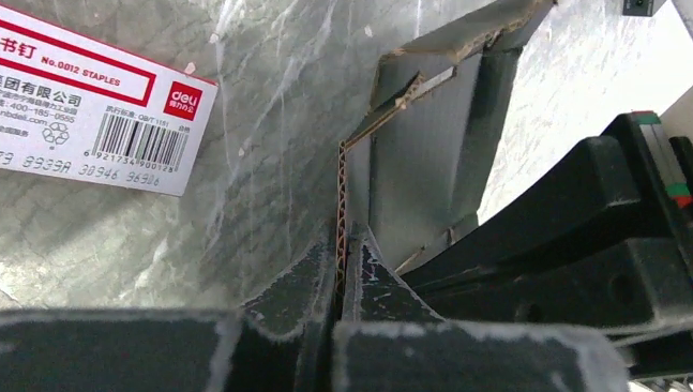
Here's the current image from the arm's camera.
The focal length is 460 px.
depth of the spot at pixel (285, 313) (inches) = 3.1
foreground pick, the spot at pixel (262, 170) vs the spot at pixel (54, 115) = spot at pixel (54, 115)
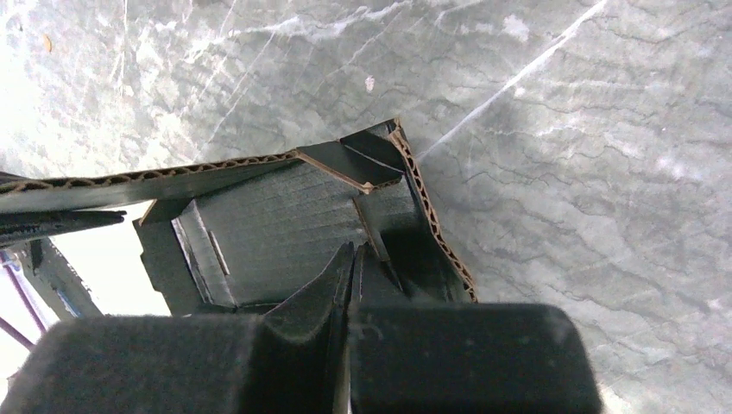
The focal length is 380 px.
depth of the spot at pixel (540, 163) (inches) = 4.7
foreground pick, the spot at pixel (663, 34) vs the spot at pixel (351, 225) = spot at pixel (663, 34)
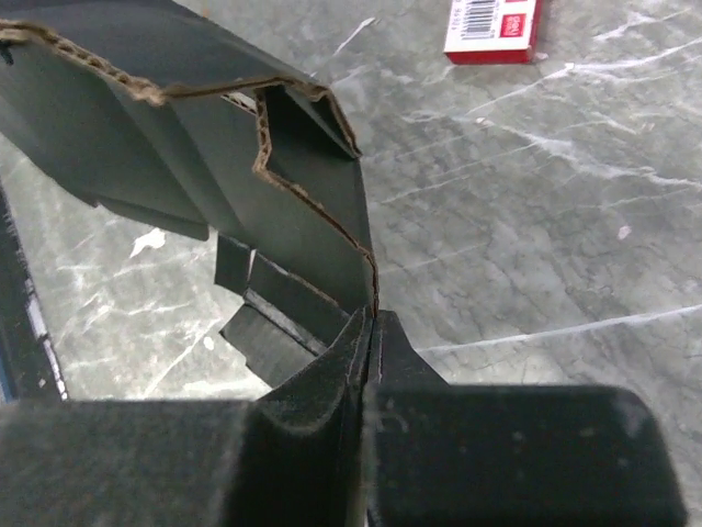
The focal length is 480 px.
depth of the spot at pixel (255, 165) (inches) = 6.0
foreground pick, the spot at pixel (203, 349) vs the spot at pixel (495, 194) = spot at pixel (495, 194)
